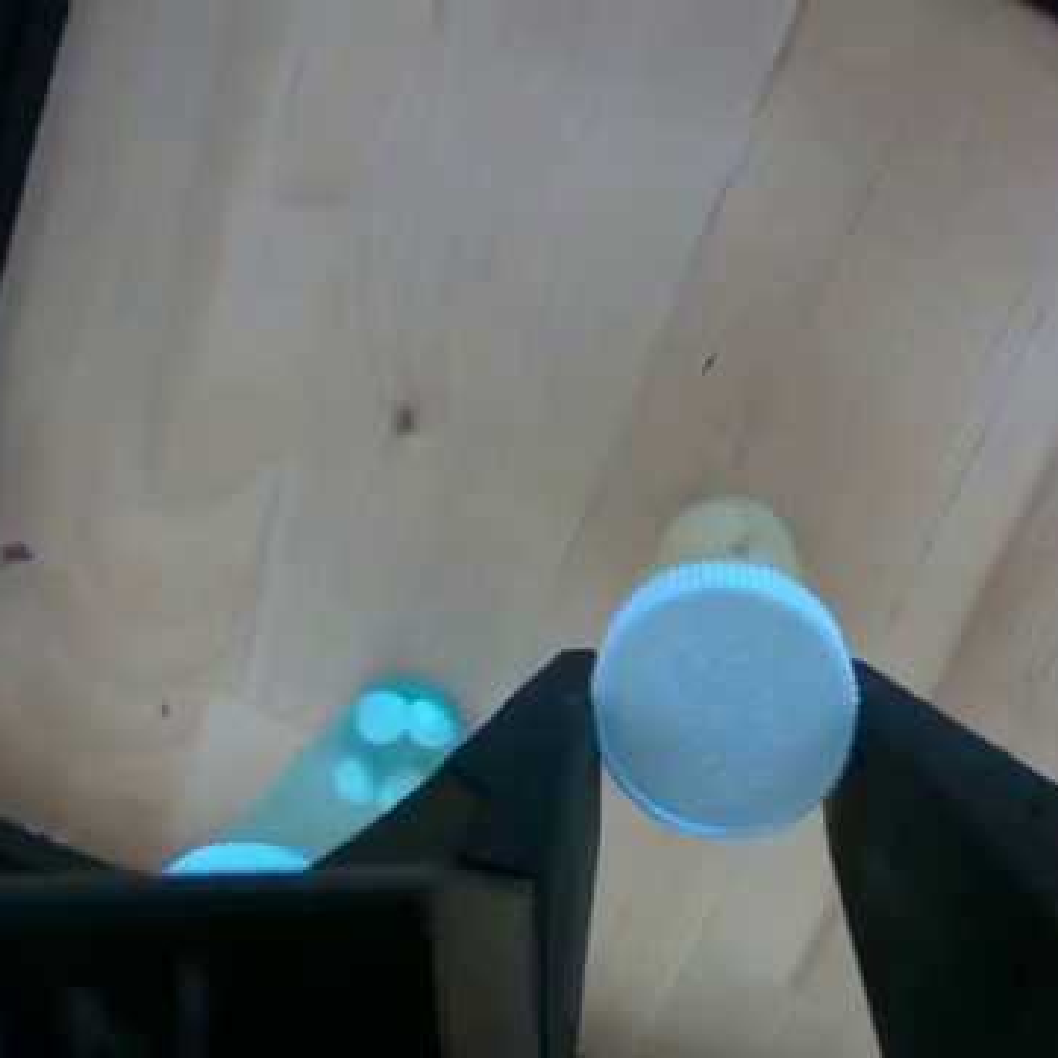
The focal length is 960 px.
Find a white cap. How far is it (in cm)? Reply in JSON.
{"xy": [727, 692], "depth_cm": 8.6}
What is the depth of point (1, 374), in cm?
14.7
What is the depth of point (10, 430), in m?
0.149
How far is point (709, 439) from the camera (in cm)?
14.3
